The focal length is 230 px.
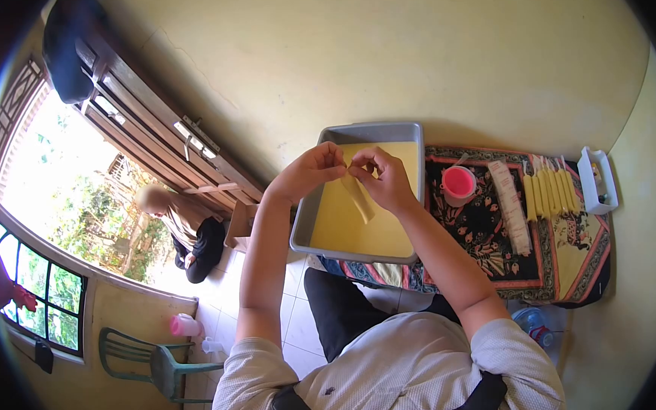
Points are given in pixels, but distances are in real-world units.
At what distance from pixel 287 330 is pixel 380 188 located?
1.225 m

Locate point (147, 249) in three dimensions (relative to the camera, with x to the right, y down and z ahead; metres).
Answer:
(-4.468, 1.083, 4.339)

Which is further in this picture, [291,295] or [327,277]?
[291,295]

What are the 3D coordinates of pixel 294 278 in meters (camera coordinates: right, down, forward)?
(-0.211, 0.450, 1.370)

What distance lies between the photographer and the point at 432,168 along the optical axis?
24.83 inches

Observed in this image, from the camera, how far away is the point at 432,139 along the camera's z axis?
66.9cm

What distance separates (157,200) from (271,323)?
4.903 ft

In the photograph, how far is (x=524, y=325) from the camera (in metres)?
0.688

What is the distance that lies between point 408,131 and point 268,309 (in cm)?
57.0

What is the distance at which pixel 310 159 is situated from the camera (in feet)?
1.340

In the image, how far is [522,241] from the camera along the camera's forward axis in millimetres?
437

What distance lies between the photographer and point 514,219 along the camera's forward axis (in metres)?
0.469

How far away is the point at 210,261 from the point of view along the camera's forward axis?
162.0cm

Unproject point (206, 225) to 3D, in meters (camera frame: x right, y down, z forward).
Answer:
(-0.906, 0.154, 1.555)

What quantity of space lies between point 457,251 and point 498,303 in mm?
142

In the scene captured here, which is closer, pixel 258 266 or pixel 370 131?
pixel 258 266

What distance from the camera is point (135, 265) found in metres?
3.707

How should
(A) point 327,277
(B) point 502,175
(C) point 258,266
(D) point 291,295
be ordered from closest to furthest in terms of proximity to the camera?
(C) point 258,266, (B) point 502,175, (A) point 327,277, (D) point 291,295

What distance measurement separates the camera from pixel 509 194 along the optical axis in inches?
19.74

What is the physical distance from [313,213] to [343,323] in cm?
34.5

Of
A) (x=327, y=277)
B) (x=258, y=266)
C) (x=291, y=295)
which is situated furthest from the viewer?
(x=291, y=295)

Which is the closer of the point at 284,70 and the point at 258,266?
the point at 258,266

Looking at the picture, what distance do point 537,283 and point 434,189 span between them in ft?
1.329
